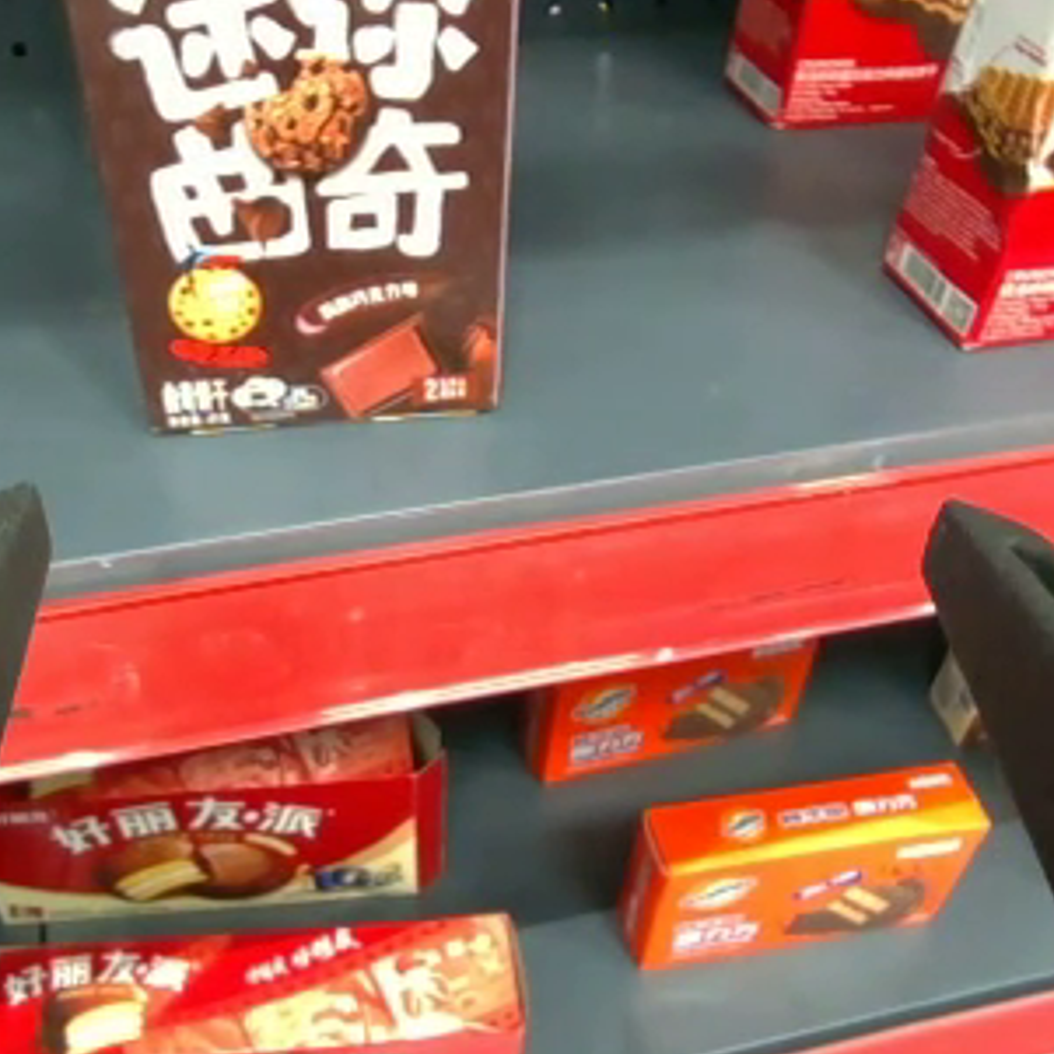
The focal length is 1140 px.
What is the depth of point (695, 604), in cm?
28.3
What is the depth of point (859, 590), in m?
0.290
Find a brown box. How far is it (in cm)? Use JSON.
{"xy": [299, 54], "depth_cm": 23.2}
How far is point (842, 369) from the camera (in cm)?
31.2
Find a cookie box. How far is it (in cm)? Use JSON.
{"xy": [828, 859], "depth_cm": 57.5}
